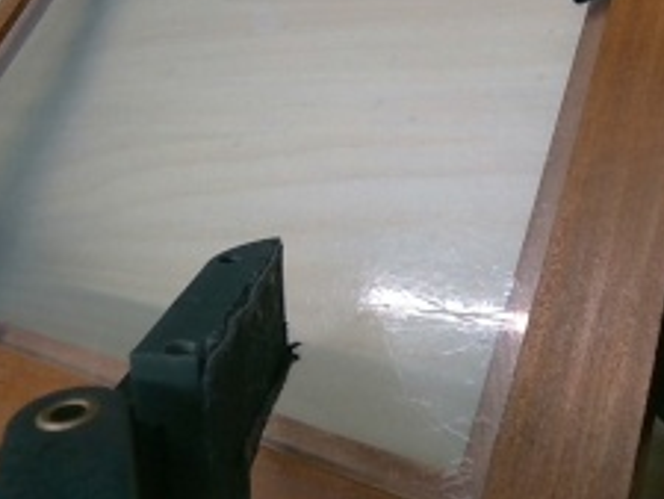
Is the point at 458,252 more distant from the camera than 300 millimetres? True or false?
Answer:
false
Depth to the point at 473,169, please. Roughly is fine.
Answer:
~154 millimetres
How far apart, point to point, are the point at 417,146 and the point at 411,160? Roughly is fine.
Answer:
~4 millimetres
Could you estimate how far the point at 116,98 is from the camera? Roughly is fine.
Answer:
~250 millimetres
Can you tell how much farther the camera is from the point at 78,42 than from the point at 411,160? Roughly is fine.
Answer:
~116 millimetres
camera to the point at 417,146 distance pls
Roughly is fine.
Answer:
~165 millimetres
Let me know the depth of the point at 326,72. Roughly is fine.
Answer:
~194 millimetres
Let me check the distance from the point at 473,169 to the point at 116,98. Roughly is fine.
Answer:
~154 millimetres
